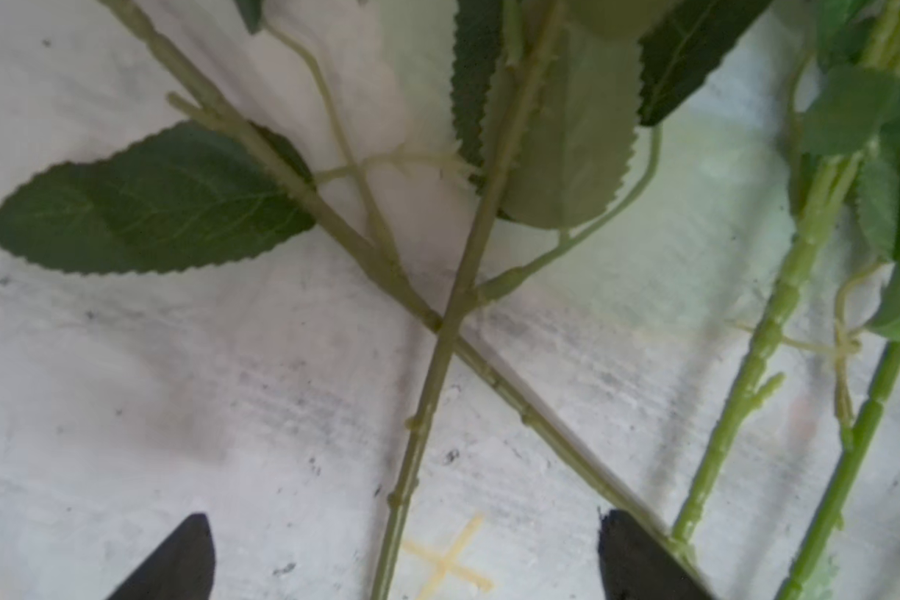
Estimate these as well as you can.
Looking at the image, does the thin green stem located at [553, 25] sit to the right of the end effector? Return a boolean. True
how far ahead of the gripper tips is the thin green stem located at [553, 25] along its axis Roughly 45 millimeters
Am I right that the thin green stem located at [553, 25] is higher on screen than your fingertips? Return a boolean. True
